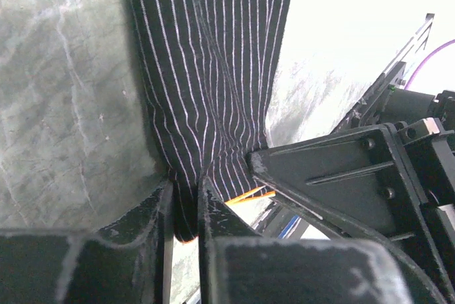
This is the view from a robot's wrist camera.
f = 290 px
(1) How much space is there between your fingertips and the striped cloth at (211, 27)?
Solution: It's 7.5 centimetres.
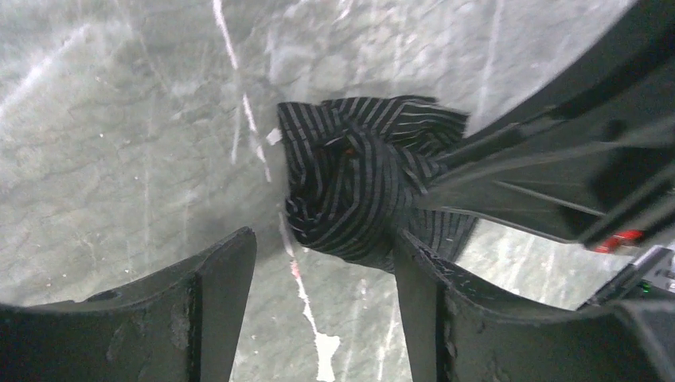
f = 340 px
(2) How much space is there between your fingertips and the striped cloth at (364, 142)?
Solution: It's 4.6 centimetres.
